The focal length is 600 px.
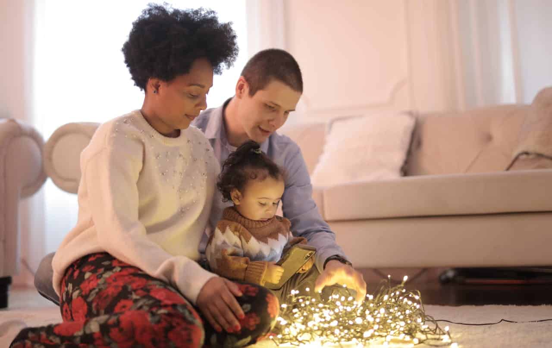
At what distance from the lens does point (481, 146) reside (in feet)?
9.09

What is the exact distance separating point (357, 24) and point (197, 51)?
265 centimetres

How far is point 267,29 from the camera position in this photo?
3.95 meters

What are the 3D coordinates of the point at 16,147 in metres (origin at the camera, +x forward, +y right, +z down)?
(2.37, -1.03, -0.11)

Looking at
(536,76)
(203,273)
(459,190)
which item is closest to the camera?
(203,273)

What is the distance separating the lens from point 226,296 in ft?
3.43

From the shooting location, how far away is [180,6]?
54.4 inches

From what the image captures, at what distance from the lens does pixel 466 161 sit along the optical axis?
9.05 feet

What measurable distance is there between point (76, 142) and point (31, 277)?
1.71m

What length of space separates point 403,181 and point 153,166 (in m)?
1.23

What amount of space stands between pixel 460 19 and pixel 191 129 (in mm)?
2589

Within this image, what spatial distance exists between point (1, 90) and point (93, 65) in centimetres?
59

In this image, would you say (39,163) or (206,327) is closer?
(206,327)

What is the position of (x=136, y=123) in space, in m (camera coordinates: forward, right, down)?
(1.26, -0.29, -0.11)

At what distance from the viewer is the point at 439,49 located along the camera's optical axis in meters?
3.54

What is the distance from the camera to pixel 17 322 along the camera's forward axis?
1468 mm

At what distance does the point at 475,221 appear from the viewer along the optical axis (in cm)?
214

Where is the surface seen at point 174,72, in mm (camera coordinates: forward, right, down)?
(1247, -211, -211)

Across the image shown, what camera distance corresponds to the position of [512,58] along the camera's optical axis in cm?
341

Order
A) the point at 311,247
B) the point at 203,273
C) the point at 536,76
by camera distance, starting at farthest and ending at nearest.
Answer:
1. the point at 536,76
2. the point at 311,247
3. the point at 203,273

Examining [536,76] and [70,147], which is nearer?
[70,147]

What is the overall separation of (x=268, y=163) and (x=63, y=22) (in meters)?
3.08

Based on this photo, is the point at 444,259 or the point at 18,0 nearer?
the point at 444,259
